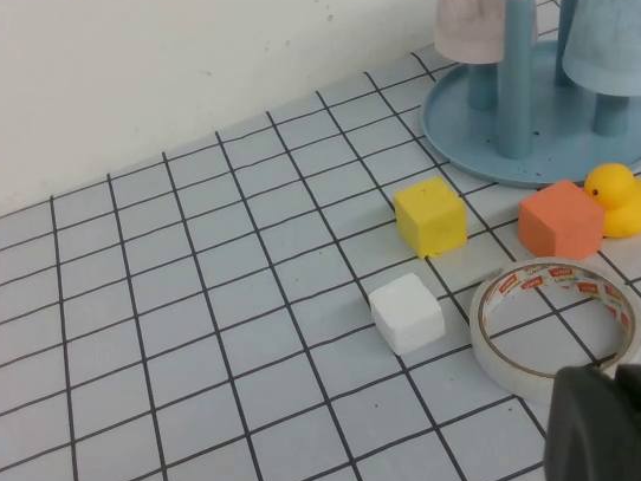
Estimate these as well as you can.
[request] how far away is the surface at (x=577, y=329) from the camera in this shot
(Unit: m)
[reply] 0.415
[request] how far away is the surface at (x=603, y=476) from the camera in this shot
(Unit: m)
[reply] 0.081
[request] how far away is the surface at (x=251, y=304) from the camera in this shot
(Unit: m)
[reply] 0.473
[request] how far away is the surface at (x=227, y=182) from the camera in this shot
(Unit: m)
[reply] 0.575
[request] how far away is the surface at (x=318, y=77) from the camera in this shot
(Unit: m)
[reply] 0.647
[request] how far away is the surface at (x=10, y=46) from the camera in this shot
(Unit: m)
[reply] 0.523
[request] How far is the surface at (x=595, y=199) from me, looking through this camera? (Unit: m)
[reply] 0.445
